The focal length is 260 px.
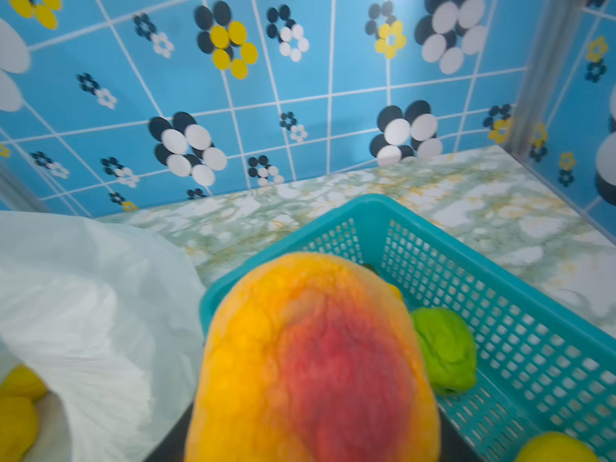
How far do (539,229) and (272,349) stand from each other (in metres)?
0.475

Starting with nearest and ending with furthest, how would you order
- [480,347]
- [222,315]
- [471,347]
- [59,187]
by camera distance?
[222,315], [471,347], [480,347], [59,187]

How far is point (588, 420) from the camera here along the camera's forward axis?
0.206 m

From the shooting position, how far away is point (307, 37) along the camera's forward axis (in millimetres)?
453

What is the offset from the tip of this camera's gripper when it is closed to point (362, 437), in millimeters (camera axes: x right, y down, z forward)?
(12, -8, -41)

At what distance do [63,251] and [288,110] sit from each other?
44.6 centimetres

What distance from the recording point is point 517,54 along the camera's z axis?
1.515 feet

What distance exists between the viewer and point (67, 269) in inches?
7.23

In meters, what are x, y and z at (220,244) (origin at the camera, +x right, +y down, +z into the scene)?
(-0.168, 0.024, 0.500)

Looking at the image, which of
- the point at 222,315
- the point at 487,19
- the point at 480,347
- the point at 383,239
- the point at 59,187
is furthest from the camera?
the point at 59,187

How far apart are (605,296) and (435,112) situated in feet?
1.277

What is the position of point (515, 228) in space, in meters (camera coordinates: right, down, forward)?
(0.313, -0.004, 0.390)

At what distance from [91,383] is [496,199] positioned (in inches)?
22.09

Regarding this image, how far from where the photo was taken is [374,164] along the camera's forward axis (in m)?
0.609

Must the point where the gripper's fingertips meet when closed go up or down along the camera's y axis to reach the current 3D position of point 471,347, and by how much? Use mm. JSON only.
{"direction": "down", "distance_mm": 51}

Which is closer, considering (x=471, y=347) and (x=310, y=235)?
(x=471, y=347)

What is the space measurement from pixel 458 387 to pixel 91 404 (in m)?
0.299

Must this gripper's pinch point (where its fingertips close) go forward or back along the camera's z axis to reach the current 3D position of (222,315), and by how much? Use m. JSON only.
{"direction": "back", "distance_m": 0.022}

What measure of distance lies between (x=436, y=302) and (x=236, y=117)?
0.493 m

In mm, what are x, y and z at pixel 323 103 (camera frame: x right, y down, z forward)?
(33, -247, 525)

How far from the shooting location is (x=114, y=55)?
0.473m

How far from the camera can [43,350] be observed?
0.575 feet

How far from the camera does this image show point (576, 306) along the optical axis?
0.300m

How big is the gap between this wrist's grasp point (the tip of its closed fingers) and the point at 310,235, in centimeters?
23.6

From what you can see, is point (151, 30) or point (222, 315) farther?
point (151, 30)

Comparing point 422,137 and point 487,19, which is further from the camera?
point 422,137

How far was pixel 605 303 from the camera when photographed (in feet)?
0.970
